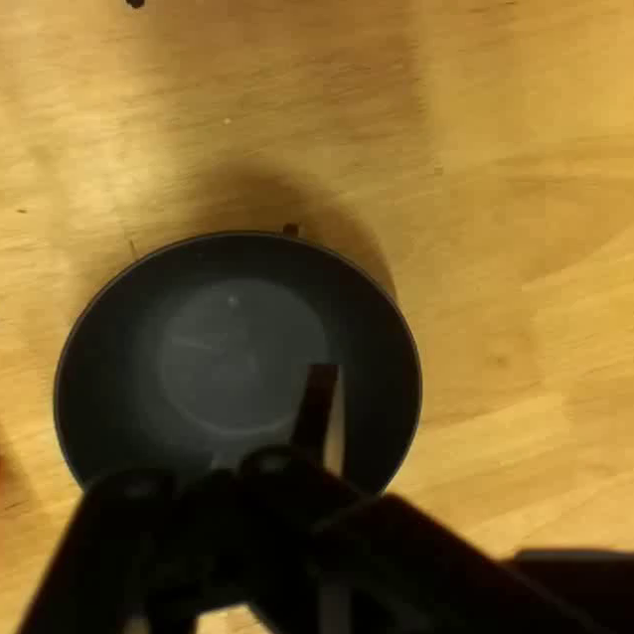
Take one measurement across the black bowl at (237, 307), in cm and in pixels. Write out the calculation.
Real size ≈ 16.2 cm
Edges: (61, 355), (418, 364)
Apparent size = √((418 - 61)² + (364 - 355)²) = 357 px
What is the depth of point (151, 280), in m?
0.34
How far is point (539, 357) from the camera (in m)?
0.44
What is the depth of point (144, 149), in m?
0.36
